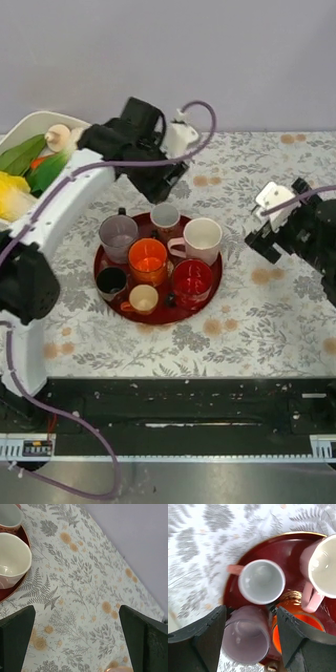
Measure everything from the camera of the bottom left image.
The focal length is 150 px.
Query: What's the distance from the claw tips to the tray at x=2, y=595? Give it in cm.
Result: It measures 25.7 centimeters.
